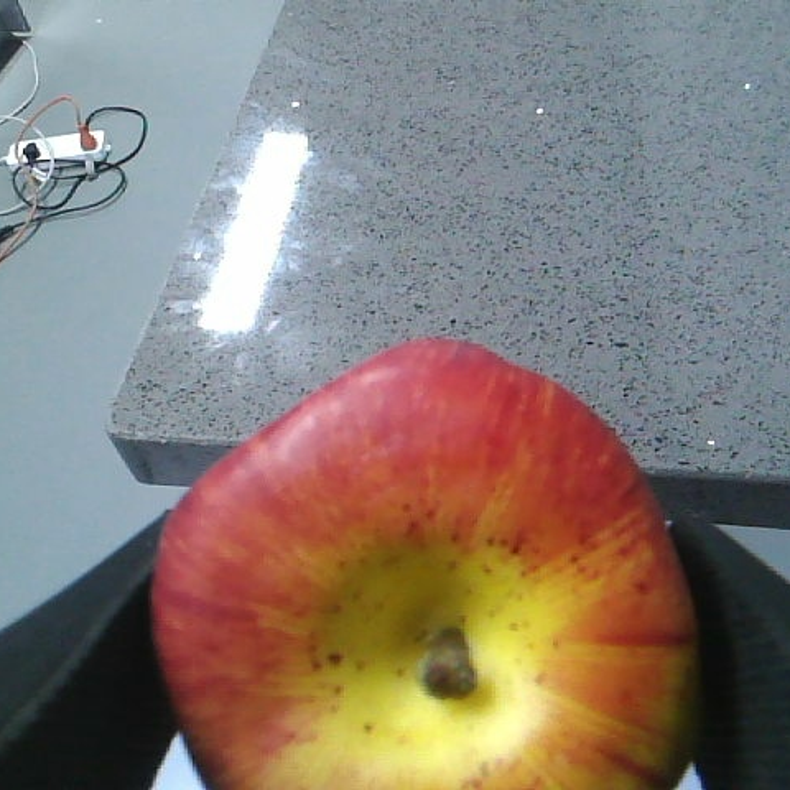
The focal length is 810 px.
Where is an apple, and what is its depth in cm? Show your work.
Position in the image: (428, 576)
Endpoints: (157, 564), (678, 564)
Apparent span = 678 - 157 = 521 px
Physical span: about 6.0 cm
Distance = focal length * physical span / apparent span = 810 * 6.0 / 521 = 9.3 cm
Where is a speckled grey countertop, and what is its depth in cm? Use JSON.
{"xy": [608, 216], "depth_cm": 42.2}
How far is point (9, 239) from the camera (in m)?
1.72
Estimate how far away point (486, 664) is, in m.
0.09
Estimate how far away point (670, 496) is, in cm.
33.3
